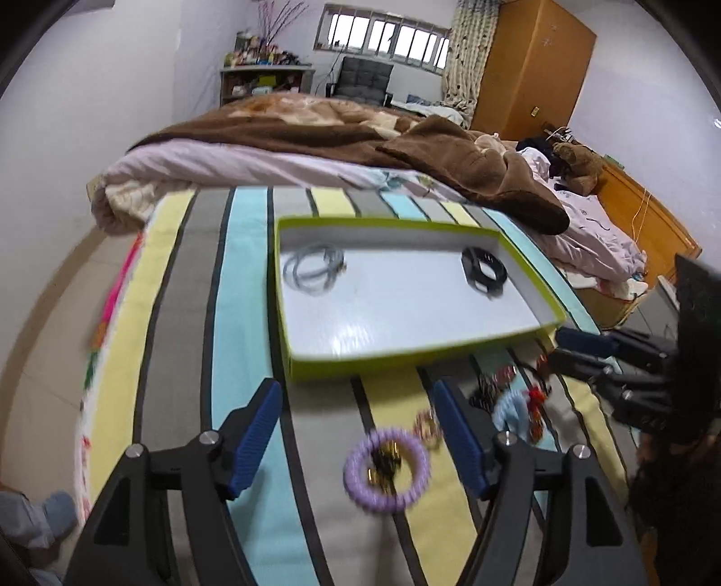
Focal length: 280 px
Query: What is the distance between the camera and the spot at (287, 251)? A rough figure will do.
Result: 25 cm.
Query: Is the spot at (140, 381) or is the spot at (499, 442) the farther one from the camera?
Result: The spot at (140, 381) is the more distant one.
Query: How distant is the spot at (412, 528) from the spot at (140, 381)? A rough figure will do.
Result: ~20 cm
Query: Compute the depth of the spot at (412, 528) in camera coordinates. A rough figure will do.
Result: 12 cm, roughly.
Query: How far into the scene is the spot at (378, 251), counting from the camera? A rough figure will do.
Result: Its depth is about 28 cm.
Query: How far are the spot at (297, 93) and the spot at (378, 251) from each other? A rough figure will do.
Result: My estimate is 164 cm.
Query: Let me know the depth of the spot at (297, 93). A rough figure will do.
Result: I'd say 127 cm.
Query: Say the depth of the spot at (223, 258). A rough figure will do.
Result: The spot at (223, 258) sits about 24 cm away.
